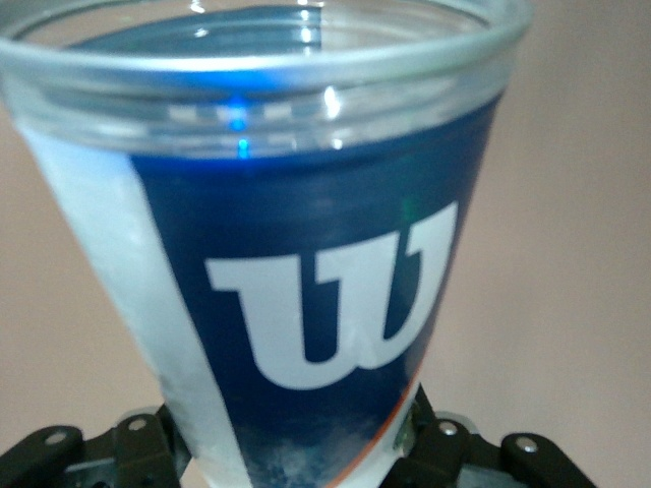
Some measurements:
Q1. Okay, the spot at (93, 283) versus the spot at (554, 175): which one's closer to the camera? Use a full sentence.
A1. In the comparison between the spot at (93, 283) and the spot at (554, 175), the closer to the camera is the spot at (554, 175).

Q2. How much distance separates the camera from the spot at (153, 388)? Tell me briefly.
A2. The spot at (153, 388) is at a depth of 317 millimetres.

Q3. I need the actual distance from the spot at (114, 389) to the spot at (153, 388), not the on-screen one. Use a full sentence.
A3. The distance of the spot at (114, 389) from the spot at (153, 388) is about 39 millimetres.

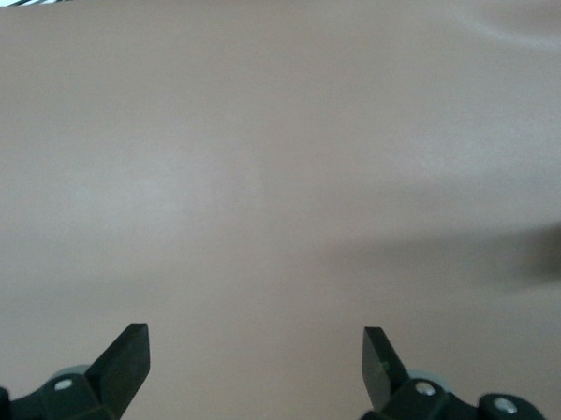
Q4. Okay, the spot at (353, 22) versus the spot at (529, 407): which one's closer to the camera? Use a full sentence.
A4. In the comparison between the spot at (353, 22) and the spot at (529, 407), the closer to the camera is the spot at (529, 407).

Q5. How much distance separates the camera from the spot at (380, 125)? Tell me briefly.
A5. The spot at (380, 125) is at a depth of 491 millimetres.

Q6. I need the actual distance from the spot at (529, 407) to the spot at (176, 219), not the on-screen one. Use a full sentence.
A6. The distance of the spot at (529, 407) from the spot at (176, 219) is about 460 millimetres.

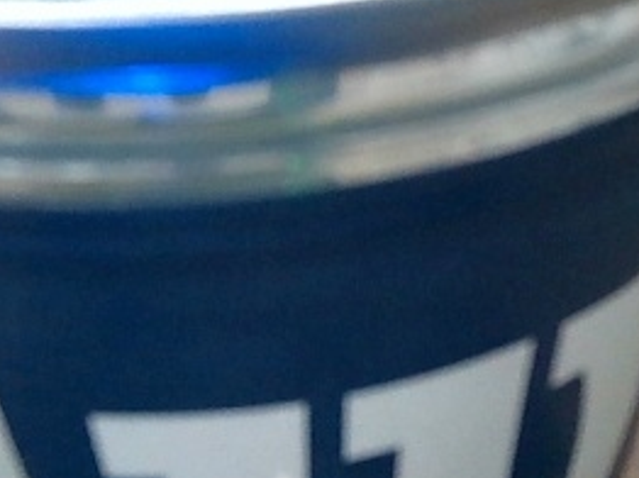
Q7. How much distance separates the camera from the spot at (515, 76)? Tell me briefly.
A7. The spot at (515, 76) is at a depth of 74 millimetres.

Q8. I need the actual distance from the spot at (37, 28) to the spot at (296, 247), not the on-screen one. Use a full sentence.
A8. The distance of the spot at (37, 28) from the spot at (296, 247) is about 23 millimetres.

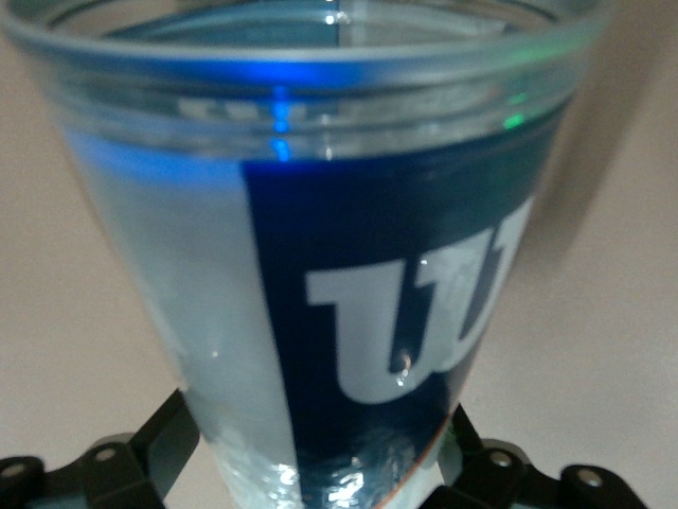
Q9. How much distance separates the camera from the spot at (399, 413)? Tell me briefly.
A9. The spot at (399, 413) is at a depth of 104 millimetres.

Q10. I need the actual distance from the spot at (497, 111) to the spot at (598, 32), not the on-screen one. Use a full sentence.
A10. The distance of the spot at (497, 111) from the spot at (598, 32) is about 27 millimetres.

